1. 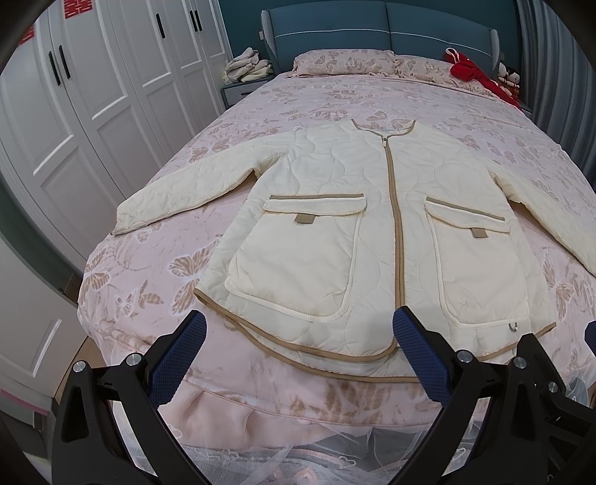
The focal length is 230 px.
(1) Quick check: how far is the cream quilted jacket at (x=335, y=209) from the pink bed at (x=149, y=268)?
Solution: 0.334 m
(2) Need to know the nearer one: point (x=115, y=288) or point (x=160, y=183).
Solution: Point (x=115, y=288)
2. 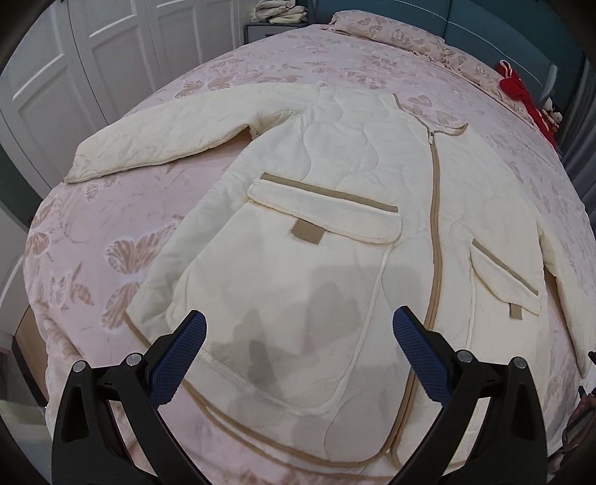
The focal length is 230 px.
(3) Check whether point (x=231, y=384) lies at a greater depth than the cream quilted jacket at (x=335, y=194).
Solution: No
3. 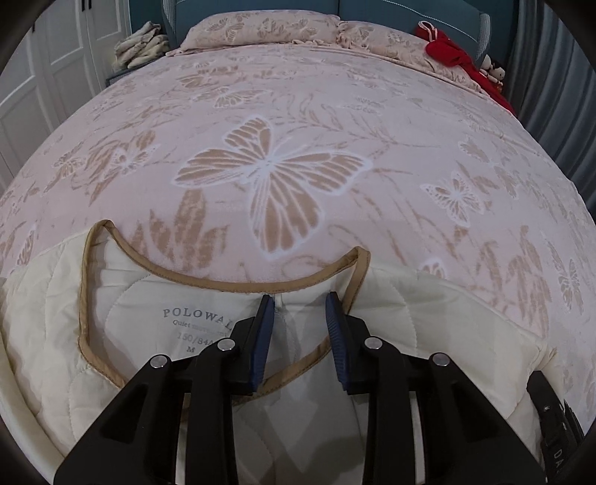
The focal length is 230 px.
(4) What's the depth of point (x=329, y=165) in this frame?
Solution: 0.176 m
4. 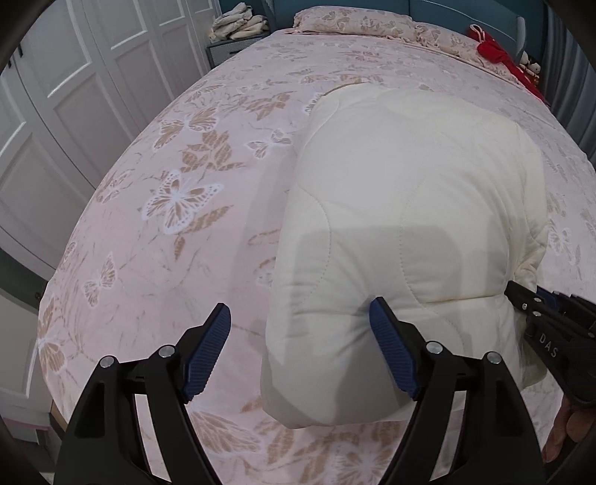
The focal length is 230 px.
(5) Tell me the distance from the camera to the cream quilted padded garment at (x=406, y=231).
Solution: 0.115 m
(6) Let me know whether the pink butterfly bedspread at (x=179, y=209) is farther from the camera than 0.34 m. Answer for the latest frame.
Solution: No
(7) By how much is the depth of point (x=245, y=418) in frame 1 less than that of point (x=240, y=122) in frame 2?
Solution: 0.074 m
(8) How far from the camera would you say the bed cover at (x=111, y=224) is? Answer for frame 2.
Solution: 0.224 m
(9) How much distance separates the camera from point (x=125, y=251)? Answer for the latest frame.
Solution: 0.233 m
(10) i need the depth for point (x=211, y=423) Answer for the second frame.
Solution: 0.141 m
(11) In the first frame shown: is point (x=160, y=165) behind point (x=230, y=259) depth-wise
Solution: Yes
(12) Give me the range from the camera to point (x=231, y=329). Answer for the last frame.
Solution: 0.183 m
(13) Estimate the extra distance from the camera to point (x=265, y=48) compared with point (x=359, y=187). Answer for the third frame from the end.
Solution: 0.331 m
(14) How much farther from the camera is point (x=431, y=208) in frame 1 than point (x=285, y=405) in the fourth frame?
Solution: 0.215 m
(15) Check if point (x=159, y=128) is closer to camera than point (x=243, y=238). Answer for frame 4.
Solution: No
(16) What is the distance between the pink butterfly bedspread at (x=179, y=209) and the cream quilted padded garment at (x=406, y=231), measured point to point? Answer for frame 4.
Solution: 0.254 m
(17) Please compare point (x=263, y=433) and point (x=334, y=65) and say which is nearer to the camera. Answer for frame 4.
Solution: Point (x=263, y=433)
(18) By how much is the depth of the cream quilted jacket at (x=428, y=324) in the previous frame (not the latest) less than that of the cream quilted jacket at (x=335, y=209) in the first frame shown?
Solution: 0.236 m
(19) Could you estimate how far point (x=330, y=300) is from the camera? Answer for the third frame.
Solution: 0.103 m
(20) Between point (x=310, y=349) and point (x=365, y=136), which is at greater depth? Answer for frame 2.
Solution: Point (x=365, y=136)
